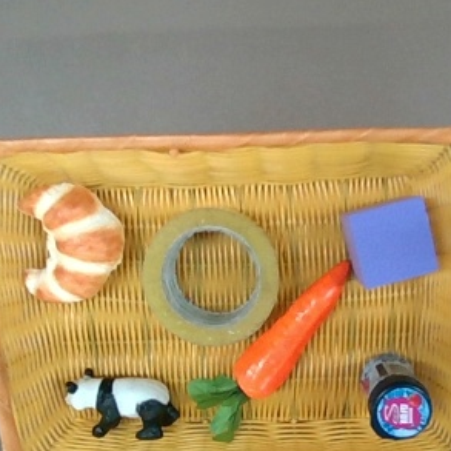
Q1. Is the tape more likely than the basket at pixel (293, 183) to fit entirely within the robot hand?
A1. yes

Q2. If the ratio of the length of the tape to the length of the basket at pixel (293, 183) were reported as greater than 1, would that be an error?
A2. yes

